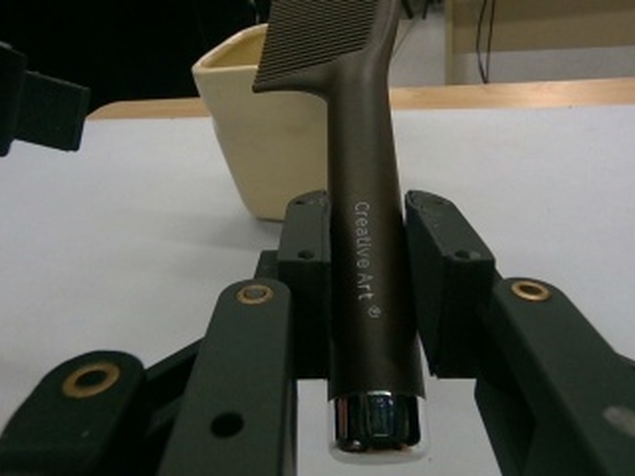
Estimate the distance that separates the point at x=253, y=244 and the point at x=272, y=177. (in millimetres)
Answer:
about 50 millimetres
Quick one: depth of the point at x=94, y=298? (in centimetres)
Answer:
about 28.2 centimetres
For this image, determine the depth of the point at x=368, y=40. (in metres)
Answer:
about 0.125 metres
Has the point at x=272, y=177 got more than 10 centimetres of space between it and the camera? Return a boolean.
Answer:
true
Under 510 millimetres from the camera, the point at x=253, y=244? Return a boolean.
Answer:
true
